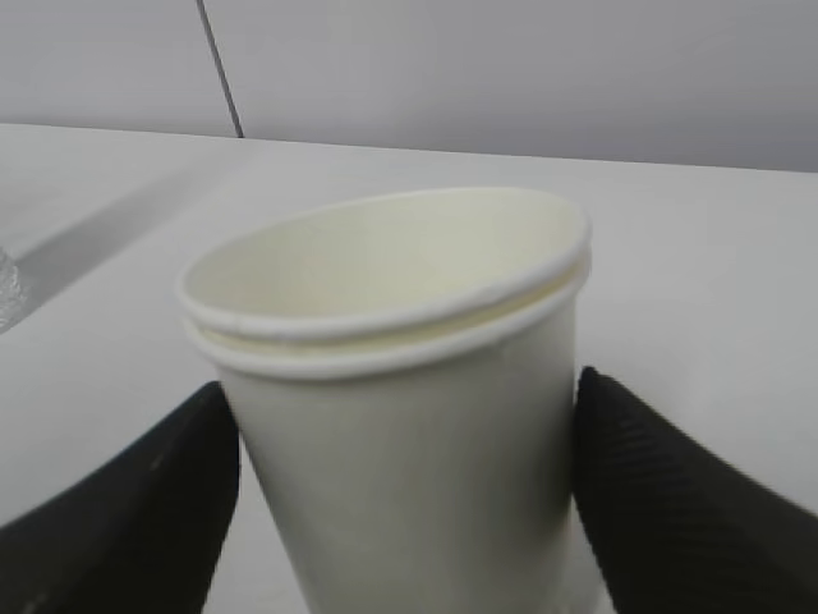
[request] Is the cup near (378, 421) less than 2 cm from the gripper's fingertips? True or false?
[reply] false
